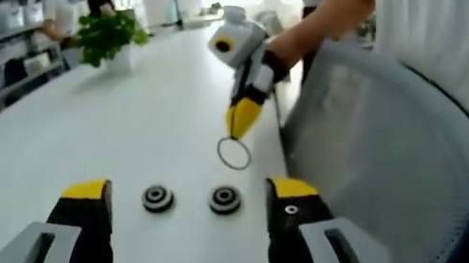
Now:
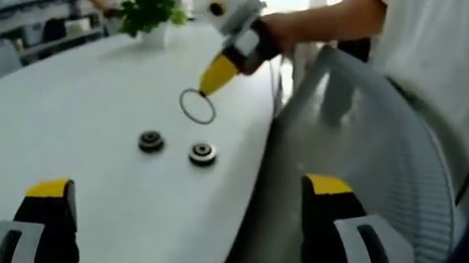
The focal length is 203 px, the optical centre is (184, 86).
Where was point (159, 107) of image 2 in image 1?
[148, 149]
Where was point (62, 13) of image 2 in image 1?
[19, 52]
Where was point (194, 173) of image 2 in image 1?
[218, 224]
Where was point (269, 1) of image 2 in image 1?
[222, 1]
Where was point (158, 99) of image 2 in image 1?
[143, 138]
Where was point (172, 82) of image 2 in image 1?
[153, 112]
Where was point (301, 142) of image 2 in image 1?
[328, 156]
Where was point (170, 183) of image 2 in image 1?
[198, 245]
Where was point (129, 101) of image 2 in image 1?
[111, 147]
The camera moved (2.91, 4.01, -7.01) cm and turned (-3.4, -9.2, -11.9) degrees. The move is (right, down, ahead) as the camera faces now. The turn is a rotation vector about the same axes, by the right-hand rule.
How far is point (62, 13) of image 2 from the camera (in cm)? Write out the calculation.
Same point in image 1: (19, 52)
Lens distortion: too large to triangulate
Depth by eye ~ 239.8 cm
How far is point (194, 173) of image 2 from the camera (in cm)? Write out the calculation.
Same point in image 1: (218, 224)
Lens distortion: too large to triangulate
Depth by eye ~ 27.9 cm
